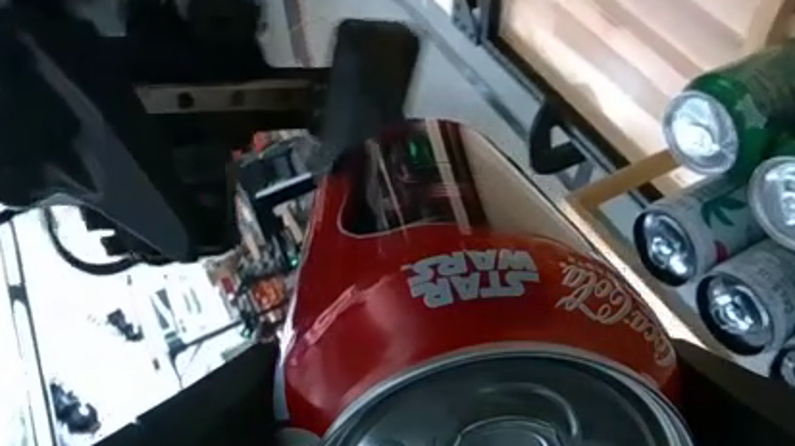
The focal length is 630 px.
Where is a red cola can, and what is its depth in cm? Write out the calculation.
Pixel: (484, 435)
Edges: (282, 362), (674, 362)
Size in the image = 674 - 282 = 392 px
Real size ≈ 5.4 cm
Distance from the camera = focal length · real size / size in the image = 630 · 5.4 / 392 = 8.7 cm
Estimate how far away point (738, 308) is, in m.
0.352
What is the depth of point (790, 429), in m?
0.071
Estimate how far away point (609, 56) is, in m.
0.605
